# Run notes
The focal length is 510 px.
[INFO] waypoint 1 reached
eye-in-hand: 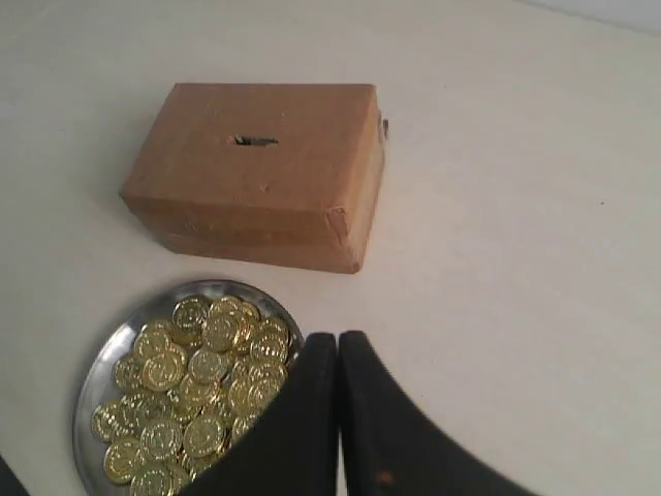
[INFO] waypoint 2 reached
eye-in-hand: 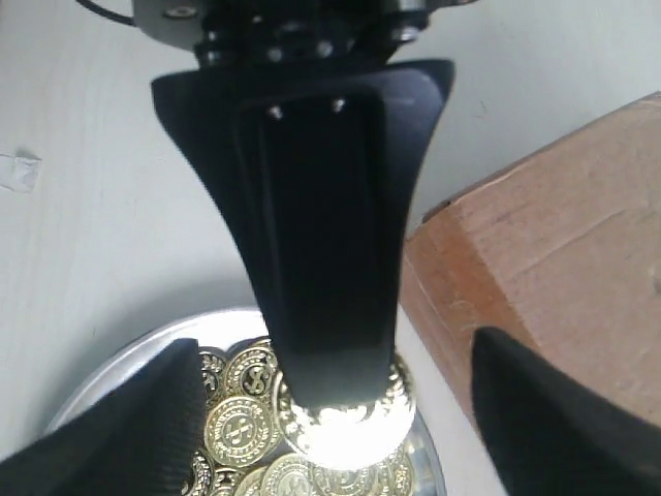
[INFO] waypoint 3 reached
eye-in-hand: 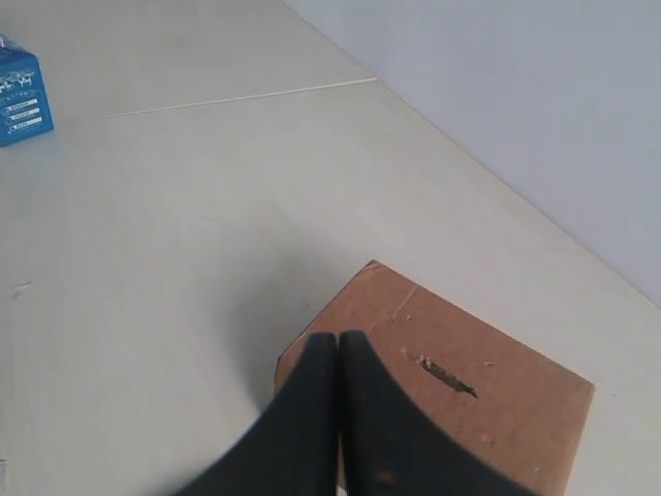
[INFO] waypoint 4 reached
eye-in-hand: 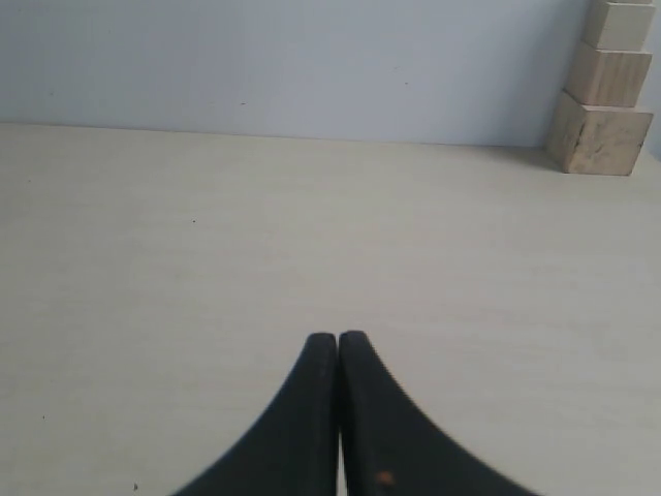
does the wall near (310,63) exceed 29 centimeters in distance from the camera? yes
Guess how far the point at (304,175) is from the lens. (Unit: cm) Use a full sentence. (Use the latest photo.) As far as I can tell, the point at (304,175) is 57 centimeters from the camera.
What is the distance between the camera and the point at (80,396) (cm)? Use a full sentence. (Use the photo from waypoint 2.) The point at (80,396) has a depth from the camera of 25 centimeters.
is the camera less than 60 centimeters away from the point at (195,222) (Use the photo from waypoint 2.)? yes
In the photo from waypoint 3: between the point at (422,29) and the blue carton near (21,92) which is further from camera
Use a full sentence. Ranking the point at (422,29) and the blue carton near (21,92) by depth, the farther comes out as the point at (422,29).
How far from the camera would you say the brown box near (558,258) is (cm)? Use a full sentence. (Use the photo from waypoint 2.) Relative to the camera, the brown box near (558,258) sits at a depth of 21 centimeters.
